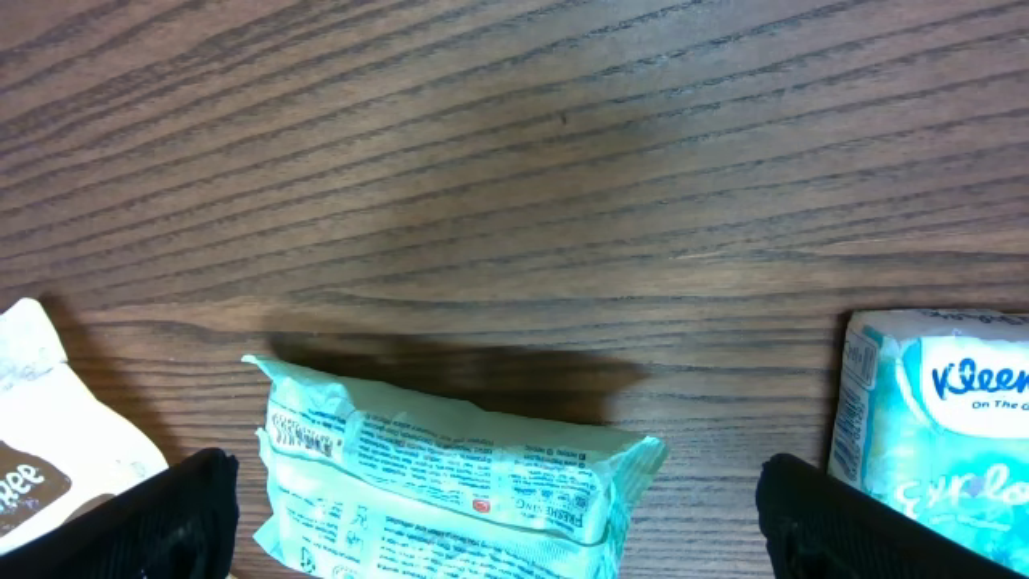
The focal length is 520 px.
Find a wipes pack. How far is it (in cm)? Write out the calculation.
Position in the image: (426, 488)
Edges: (265, 461), (625, 535)
Apparent span = √((625 − 265)² + (535 − 461)²) = 368 px
Real span ≈ 11.4 cm
Depth = focal length × real span ÷ apparent span = 520 × 11.4 ÷ 368 = 16.1 cm
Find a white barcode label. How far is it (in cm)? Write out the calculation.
Position in the image: (859, 348)
Edges: (857, 384), (863, 336)
Apparent span = √((863 − 857)² + (384 − 336)²) = 48 px
Real span ≈ 1.3 cm
Depth = focal length × real span ÷ apparent span = 520 × 1.3 ÷ 48 = 14.1 cm
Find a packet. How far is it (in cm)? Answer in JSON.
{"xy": [76, 455], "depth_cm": 19.0}
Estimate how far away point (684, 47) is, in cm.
13.4
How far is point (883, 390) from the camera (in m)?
0.127
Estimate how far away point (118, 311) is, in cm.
18.3
